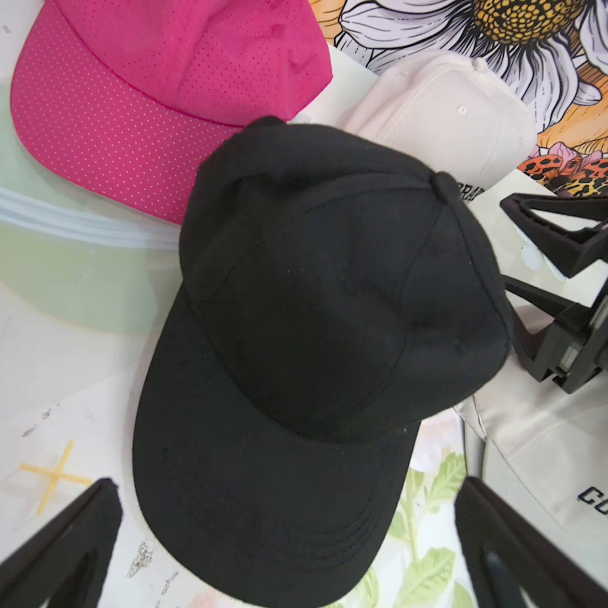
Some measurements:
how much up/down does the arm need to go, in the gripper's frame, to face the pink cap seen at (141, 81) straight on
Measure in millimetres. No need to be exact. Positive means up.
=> 104
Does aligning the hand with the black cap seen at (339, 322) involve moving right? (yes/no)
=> yes
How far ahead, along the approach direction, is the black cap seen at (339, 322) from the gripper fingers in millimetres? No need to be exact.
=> 60
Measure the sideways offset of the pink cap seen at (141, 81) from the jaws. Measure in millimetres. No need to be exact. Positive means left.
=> 93
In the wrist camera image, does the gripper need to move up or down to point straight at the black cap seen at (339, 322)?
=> up
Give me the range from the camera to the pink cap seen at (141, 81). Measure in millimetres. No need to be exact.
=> 217
